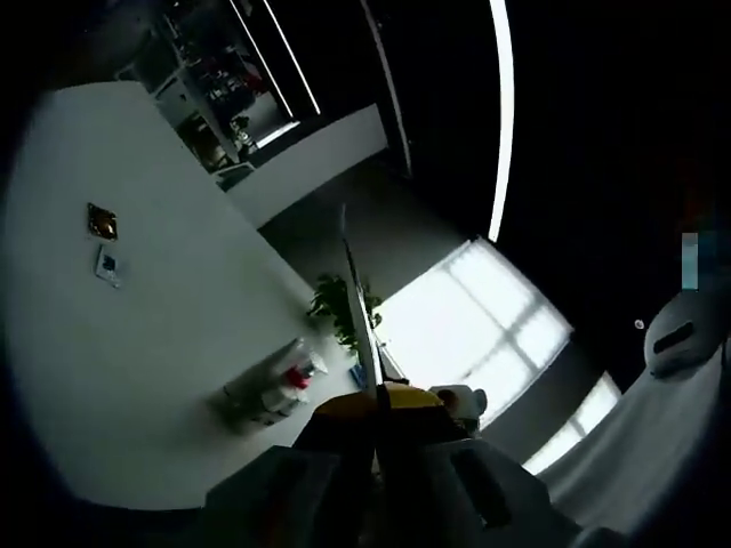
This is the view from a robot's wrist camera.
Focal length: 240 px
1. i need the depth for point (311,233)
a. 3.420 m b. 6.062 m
a
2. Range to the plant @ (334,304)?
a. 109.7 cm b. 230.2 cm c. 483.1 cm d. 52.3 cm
a
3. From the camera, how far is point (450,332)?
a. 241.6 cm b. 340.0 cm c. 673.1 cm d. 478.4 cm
a
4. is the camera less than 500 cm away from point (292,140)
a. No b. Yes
b
